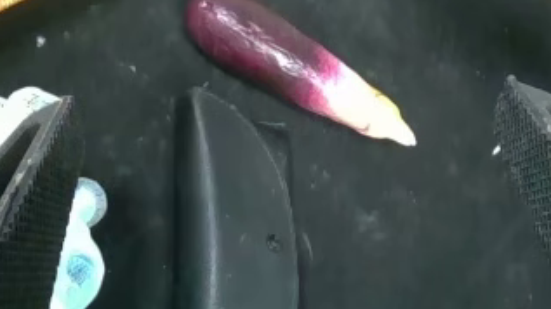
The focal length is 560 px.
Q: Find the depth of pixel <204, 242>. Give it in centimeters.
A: ~28.1 centimeters
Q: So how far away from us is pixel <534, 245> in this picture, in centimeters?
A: ~38.9 centimeters
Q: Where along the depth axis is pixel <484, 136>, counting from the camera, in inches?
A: ~16.2 inches
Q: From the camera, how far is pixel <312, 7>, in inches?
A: ~15.9 inches
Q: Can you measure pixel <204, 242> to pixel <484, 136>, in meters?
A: ~0.232 meters
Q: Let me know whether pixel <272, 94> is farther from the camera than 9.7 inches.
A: Yes
